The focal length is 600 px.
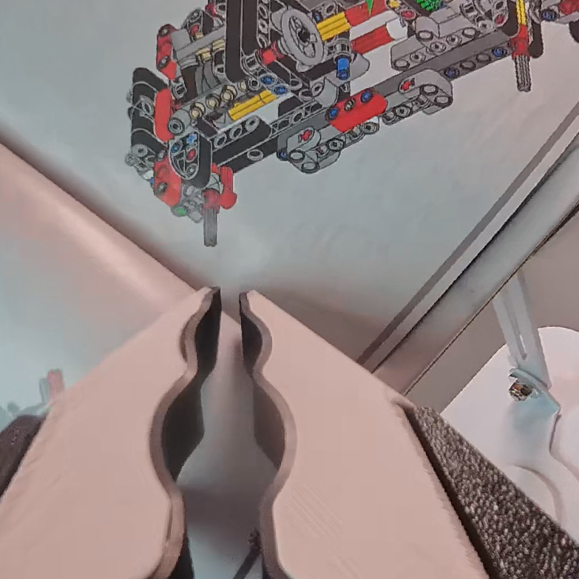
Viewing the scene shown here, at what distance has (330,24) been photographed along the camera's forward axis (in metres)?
0.177

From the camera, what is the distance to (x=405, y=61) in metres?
0.178

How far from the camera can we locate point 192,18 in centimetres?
17.3

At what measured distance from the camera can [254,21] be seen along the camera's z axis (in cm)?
17.5
